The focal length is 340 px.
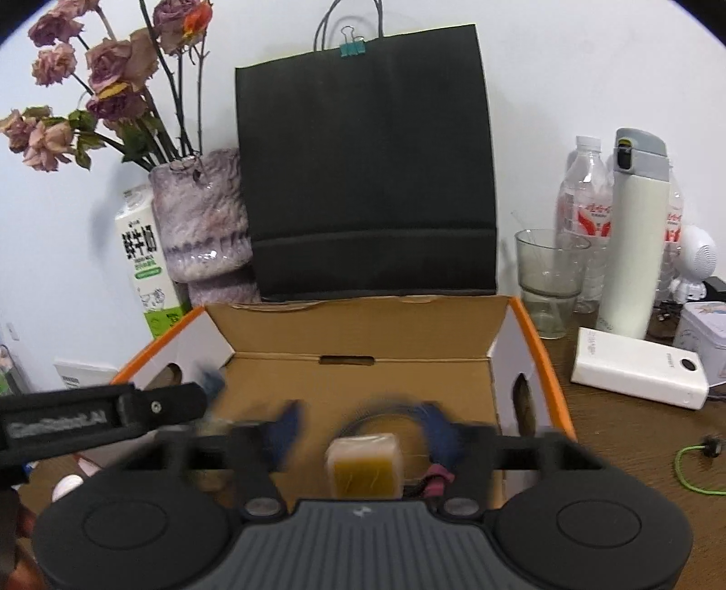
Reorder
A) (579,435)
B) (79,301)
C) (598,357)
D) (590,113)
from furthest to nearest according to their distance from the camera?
(79,301), (590,113), (598,357), (579,435)

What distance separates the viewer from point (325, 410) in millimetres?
288

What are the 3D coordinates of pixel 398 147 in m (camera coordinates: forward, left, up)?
(0.280, -0.031, 0.166)

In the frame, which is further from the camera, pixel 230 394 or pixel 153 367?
pixel 230 394

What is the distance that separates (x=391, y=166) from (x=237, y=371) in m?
0.27

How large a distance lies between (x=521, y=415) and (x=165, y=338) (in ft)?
1.05

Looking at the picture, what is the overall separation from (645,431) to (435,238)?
0.864 ft

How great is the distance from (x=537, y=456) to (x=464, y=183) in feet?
0.86

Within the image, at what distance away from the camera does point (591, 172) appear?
0.31 metres

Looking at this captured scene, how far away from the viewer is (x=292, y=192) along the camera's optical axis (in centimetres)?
31.7

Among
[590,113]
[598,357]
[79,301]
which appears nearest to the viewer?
[598,357]

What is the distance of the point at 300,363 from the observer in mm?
356

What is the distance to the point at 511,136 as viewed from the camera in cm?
33.9

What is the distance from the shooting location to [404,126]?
269 millimetres

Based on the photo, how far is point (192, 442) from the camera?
79 mm

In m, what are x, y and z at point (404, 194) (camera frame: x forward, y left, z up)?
(0.299, -0.038, 0.124)

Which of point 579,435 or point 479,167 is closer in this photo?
point 579,435

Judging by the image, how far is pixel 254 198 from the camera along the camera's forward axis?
323mm

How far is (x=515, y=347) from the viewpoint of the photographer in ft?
0.82

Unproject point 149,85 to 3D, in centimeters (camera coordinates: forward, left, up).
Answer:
(34.8, 34.0, 38.4)

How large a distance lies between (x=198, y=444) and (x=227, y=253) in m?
0.33

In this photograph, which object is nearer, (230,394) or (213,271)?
(230,394)

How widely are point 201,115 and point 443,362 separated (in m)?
0.46
